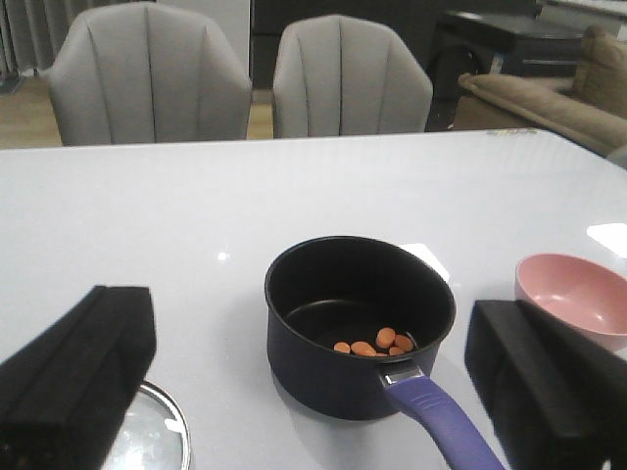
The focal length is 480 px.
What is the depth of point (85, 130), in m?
1.167
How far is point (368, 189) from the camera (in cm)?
79.7
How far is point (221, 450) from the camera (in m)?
0.382
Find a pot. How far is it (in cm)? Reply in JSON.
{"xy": [336, 289], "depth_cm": 52.4}
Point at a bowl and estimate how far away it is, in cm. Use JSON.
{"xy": [578, 291], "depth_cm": 56.5}
